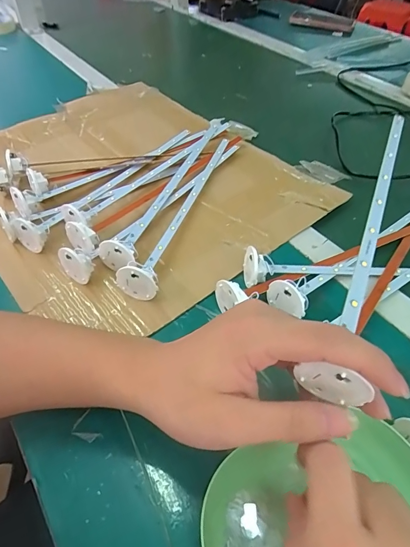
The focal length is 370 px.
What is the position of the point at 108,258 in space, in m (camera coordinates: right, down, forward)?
(-0.093, -0.014, 0.354)

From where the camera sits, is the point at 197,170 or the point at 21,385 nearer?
the point at 21,385

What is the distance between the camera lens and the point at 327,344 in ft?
0.554

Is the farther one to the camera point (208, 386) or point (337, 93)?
point (337, 93)

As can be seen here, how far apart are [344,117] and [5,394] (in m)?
0.632

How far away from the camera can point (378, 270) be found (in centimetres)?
36.6

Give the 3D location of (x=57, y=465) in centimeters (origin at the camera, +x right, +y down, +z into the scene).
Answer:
(-10.1, 13.1, 25.0)

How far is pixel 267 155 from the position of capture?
523mm

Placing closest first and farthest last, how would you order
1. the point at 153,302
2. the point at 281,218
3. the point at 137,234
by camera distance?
the point at 153,302
the point at 137,234
the point at 281,218

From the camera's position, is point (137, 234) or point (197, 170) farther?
point (197, 170)

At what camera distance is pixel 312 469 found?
0.170 meters

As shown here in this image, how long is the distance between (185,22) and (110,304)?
1105 mm

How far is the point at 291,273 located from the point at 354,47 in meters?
0.811

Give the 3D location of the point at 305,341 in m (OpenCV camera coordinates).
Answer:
(0.047, 0.032, 0.172)

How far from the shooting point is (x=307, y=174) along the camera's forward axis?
49.6cm

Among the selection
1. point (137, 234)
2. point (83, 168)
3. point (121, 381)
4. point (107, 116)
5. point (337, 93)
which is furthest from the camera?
point (337, 93)

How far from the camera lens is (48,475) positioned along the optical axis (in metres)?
0.245

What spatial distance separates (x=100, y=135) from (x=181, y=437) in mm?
492

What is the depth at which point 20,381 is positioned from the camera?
0.226m

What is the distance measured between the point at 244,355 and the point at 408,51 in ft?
3.694

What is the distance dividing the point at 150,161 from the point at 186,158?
48mm

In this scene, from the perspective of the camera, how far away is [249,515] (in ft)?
0.734

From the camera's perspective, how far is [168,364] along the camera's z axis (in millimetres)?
201
